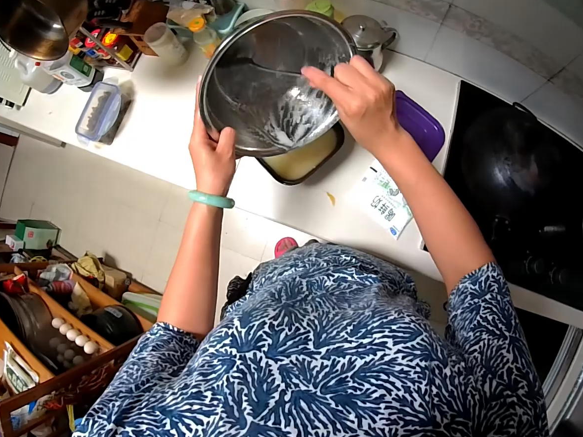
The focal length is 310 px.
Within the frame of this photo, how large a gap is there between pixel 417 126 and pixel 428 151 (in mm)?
67

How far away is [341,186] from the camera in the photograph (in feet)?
2.23

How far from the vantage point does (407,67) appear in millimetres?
683

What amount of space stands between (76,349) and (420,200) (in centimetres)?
115.9

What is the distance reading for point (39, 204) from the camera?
1.70 metres

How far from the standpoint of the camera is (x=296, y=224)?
28.14 inches

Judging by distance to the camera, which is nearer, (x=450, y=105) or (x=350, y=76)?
(x=350, y=76)

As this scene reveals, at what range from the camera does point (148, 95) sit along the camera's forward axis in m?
0.76

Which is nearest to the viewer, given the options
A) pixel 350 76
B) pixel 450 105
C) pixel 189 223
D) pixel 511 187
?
pixel 350 76

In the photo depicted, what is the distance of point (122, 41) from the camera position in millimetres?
673

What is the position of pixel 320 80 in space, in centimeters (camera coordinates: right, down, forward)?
(3.4, -15.5, 31.7)

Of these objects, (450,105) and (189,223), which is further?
(450,105)

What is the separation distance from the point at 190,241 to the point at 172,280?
2.46 inches

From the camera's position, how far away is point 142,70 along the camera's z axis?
0.76 metres

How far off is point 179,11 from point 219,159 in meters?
0.57

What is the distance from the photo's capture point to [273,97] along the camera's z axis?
19.38 inches

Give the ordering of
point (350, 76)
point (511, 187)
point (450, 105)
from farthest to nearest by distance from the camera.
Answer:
point (450, 105)
point (511, 187)
point (350, 76)

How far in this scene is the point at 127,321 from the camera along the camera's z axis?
3.412ft

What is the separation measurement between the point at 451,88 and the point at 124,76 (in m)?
0.95

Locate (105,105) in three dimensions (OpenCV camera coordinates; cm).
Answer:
(-50.6, -30.8, 67.5)

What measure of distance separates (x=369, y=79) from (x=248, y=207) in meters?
0.51

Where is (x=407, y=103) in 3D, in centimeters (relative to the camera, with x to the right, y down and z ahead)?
(28.7, -27.7, 66.6)
